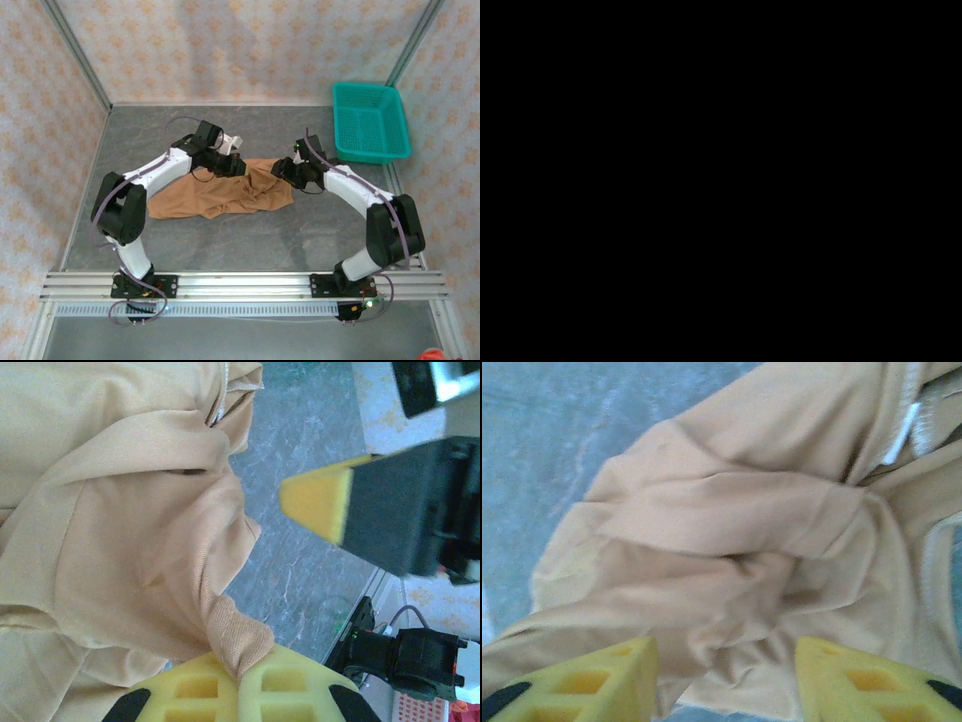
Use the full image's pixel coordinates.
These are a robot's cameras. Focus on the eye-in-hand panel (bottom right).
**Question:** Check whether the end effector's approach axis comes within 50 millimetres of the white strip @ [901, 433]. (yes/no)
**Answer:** No

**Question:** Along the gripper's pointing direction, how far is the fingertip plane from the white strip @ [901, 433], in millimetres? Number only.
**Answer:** 66

